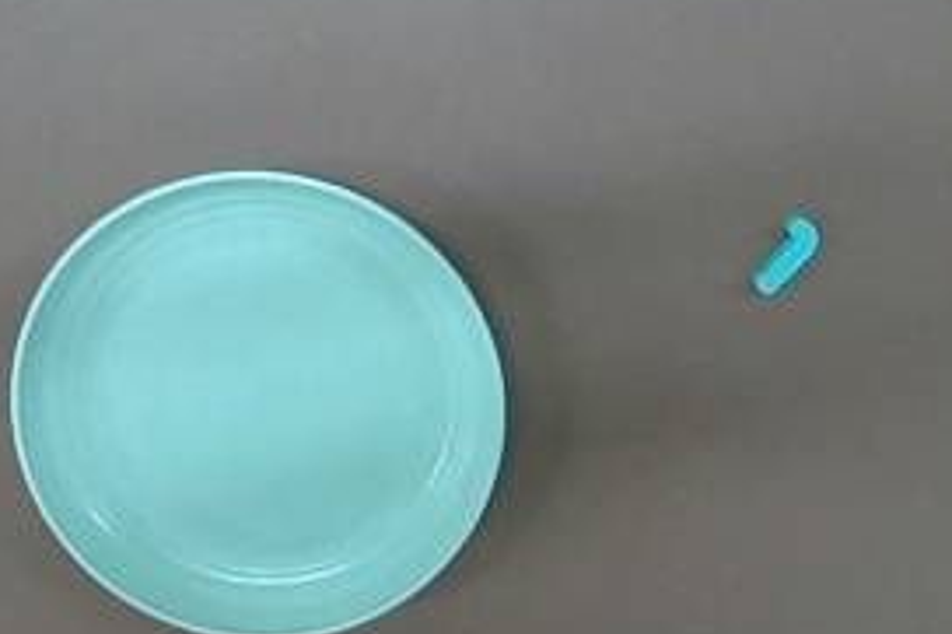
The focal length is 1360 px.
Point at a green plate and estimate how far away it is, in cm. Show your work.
Location: (257, 376)
Opposite edges: (85, 232), (429, 577)
Size in the image = sqrt((429 - 85)^2 + (577 - 232)^2) = 487 px
True size ≈ 19.6 cm
Depth = focal length * true size / size in the image = 1360 * 19.6 / 487 = 54.7 cm
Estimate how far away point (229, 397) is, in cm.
56.1
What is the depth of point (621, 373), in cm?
56.2
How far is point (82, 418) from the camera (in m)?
0.56
